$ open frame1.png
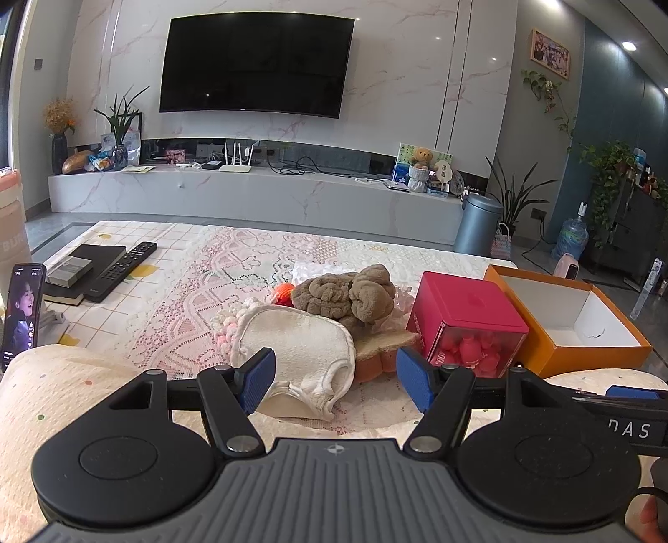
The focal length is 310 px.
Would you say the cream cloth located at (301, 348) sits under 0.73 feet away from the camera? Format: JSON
{"value": false}
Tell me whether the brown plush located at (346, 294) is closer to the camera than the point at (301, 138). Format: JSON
{"value": true}
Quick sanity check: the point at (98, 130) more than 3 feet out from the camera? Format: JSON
{"value": true}
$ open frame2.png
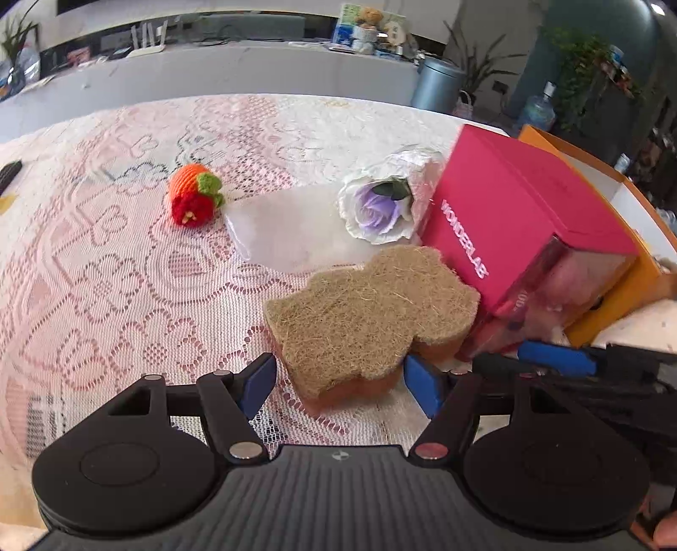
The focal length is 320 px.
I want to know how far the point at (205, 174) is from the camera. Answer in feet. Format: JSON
{"value_ft": 0.7}
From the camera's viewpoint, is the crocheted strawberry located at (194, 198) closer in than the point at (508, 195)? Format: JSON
{"value": false}
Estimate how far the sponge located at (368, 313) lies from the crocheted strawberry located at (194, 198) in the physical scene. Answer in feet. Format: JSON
{"value_ft": 0.5}
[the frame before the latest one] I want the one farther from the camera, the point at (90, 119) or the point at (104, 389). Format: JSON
{"value": "point at (90, 119)"}
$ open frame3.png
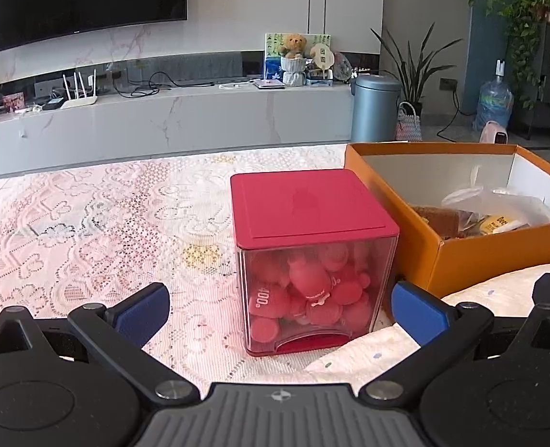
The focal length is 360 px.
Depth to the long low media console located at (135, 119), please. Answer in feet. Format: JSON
{"value_ft": 5.4}
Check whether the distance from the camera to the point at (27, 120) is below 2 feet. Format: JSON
{"value": false}
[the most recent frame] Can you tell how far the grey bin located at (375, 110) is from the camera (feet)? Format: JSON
{"value_ft": 5.5}
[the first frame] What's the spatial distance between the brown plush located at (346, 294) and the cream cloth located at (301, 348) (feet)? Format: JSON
{"value_ft": 0.3}
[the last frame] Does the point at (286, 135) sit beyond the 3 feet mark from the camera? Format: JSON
{"value": true}
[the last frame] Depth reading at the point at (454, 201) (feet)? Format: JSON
{"value_ft": 1.2}
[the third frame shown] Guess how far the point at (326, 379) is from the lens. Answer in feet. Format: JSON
{"value_ft": 0.7}
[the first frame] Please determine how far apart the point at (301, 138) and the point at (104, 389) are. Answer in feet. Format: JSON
{"value_ft": 6.5}
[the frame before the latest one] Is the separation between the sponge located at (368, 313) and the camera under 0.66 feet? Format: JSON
{"value": true}
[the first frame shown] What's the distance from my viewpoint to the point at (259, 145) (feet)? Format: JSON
{"value_ft": 6.2}
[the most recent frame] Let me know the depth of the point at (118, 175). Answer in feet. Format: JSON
{"value_ft": 2.0}
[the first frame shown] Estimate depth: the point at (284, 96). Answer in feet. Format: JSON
{"value_ft": 5.4}
